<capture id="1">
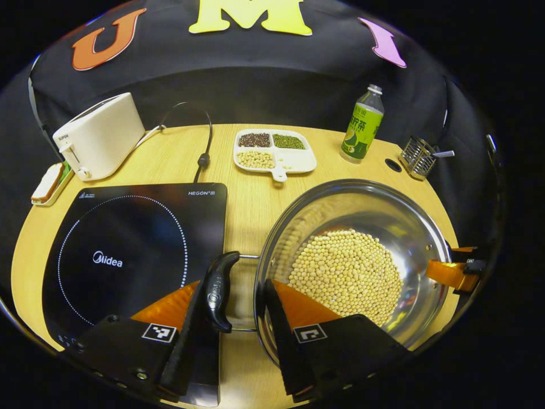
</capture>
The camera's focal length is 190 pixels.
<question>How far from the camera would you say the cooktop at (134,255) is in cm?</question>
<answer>13.9 cm</answer>
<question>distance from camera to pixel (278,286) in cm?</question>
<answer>12.4 cm</answer>
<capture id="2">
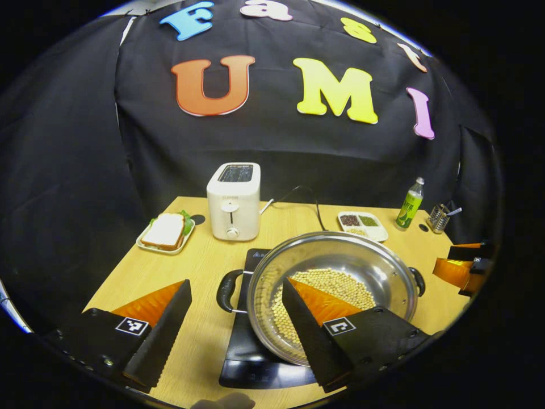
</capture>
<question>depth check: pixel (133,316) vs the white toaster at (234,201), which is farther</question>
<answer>the white toaster at (234,201)</answer>
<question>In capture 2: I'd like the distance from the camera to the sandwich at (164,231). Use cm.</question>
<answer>37.9 cm</answer>
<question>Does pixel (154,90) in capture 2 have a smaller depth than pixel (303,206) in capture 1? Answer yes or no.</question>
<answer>no</answer>
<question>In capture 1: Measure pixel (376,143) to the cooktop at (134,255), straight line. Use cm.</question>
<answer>63.1 cm</answer>
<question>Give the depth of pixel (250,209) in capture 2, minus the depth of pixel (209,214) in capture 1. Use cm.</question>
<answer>20.4 cm</answer>
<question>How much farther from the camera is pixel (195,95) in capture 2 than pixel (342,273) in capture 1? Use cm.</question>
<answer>28.5 cm</answer>
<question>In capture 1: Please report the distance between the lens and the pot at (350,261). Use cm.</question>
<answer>19.8 cm</answer>
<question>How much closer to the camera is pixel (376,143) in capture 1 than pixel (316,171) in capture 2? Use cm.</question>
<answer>17.5 cm</answer>
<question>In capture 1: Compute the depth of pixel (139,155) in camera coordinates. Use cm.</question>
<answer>32.4 cm</answer>
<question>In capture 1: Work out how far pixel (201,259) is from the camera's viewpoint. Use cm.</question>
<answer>15.4 cm</answer>
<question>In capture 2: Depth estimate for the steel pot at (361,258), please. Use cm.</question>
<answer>30.5 cm</answer>
